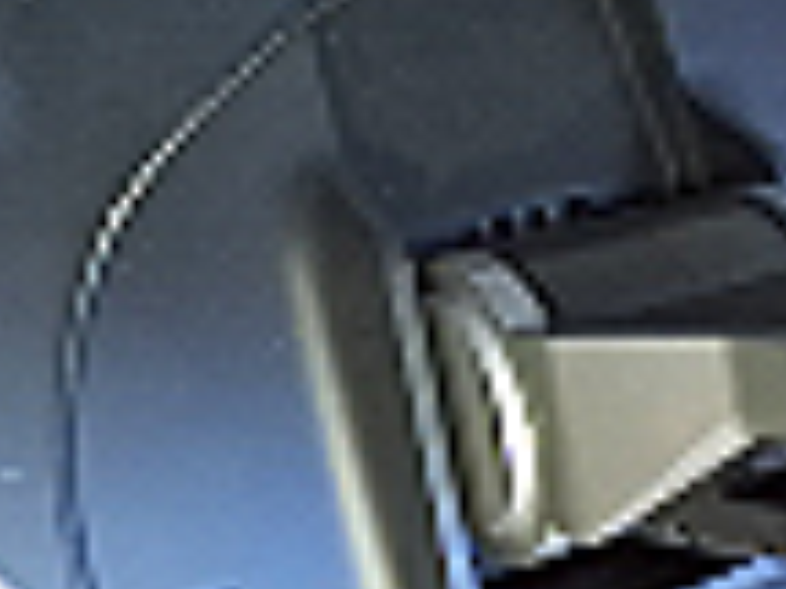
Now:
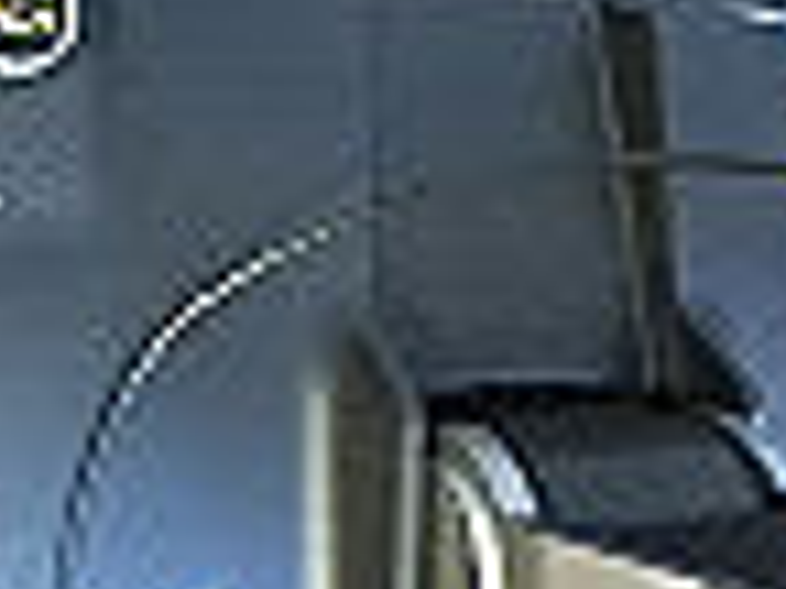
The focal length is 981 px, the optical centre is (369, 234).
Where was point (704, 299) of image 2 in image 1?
[711, 77]
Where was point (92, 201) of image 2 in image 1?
[1, 106]
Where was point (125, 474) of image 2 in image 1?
[106, 386]
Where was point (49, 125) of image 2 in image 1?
out of view
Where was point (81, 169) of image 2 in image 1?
out of view
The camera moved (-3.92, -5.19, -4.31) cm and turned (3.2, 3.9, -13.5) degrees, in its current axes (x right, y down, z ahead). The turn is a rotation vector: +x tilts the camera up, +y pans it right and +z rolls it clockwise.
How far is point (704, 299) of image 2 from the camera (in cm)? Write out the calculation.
Same point in image 1: (711, 77)
Lens distortion: small
With the camera's turn undone = (711, 77) rotated by (-3.2, -3.9, 13.5) degrees = (657, 209)
Disparity in y = 209 − 299 = -90 px
Pixels from centre = 209 − 234 = -25 px
Depth = (focal length × move down − pixels from centre × move ahead) / disparity = (981 × (-5.19) − (-25) × (-4.31)) / (-90) = (-5091.39 − 107.75) / (-90) = -5199.14 / (-90) = 57.8 cm
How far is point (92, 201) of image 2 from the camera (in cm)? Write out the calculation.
Same point in image 1: (1, 106)
Lens distortion: small
With the camera's turn undone = (1, 106) rotated by (-3.2, -3.9, 13.5) degrees = (-38, 67)
Disparity in y = 67 − 201 = -134 px
Pixels from centre = 67 − 234 = -167 px
Depth = (focal length × move down − pixels from centre × move ahead) / disparity = (981 × (-5.19) − (-167) × (-4.31)) / (-134) = (-5091.39 − 719.77) / (-134) = -5811.16 / (-134) = 43.4 cm
